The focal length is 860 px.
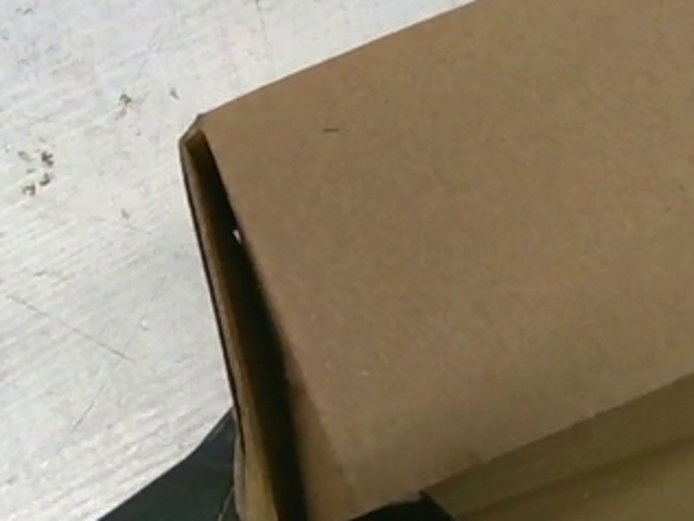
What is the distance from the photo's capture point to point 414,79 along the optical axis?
98 millimetres

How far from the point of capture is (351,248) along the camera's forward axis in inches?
3.56

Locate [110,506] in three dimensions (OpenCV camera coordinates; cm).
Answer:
(-5.0, 5.2, 17.7)

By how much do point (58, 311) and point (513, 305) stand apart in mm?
132

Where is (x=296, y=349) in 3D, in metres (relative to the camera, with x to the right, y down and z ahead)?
(-0.005, 0.009, 0.087)

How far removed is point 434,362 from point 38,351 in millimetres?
128

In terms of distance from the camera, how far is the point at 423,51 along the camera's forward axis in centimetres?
10.0

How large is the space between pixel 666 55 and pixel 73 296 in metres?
0.14

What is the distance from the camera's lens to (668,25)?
0.325 ft

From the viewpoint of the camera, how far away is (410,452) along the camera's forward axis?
0.270ft

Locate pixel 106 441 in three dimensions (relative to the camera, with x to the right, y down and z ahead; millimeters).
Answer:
(-52, 39, 182)

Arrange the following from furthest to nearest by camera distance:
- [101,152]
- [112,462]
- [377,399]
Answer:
[101,152]
[112,462]
[377,399]

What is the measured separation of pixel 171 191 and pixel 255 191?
0.11 meters

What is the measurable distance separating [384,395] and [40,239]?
13.5 cm

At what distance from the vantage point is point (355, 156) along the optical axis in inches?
3.72

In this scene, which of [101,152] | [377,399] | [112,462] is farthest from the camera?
[101,152]

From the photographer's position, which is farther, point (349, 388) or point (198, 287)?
point (198, 287)

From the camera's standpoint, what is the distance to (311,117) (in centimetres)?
9.7

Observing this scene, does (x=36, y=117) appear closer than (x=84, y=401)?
No

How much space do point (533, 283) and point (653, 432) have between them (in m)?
0.09

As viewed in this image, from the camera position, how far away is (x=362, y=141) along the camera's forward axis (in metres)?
0.10

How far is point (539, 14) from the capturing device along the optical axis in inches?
3.98

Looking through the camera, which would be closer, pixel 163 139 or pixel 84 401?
pixel 84 401
